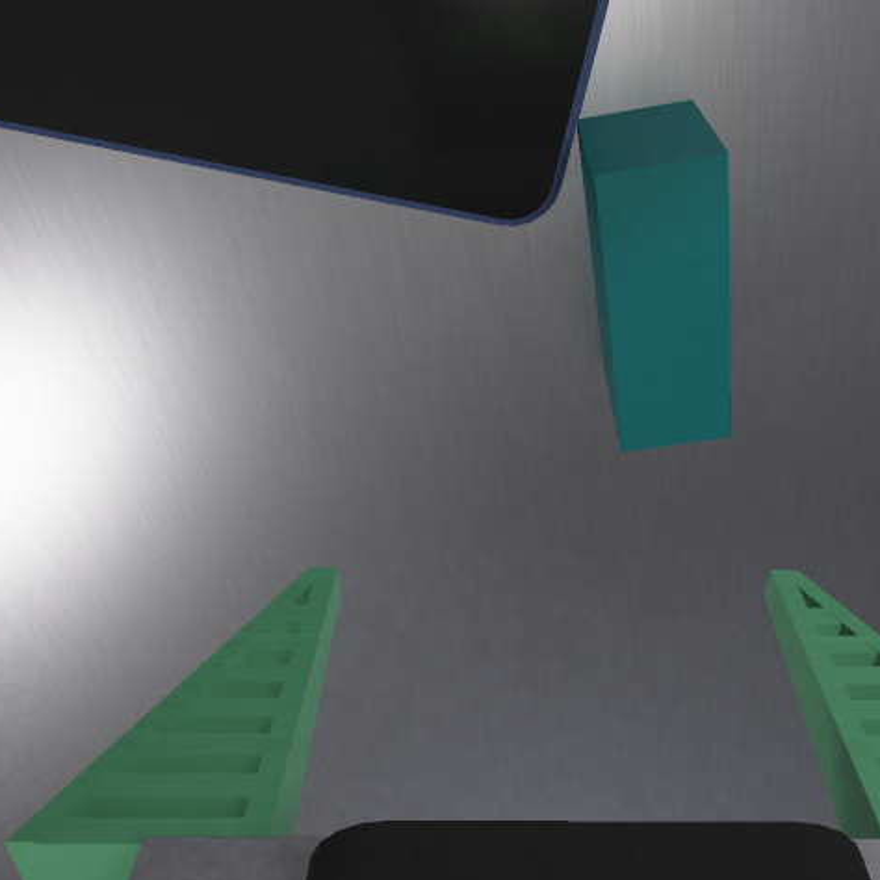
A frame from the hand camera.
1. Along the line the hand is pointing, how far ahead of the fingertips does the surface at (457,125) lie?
I'd say 5.8 cm.
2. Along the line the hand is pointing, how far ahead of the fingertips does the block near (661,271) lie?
I'd say 3.8 cm.
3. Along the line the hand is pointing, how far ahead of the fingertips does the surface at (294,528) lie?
I'd say 7.1 cm.
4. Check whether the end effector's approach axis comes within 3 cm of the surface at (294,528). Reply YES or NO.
NO
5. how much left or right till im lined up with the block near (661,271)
Close to 1.9 cm to the right.
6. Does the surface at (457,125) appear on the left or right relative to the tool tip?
Left, that's it.
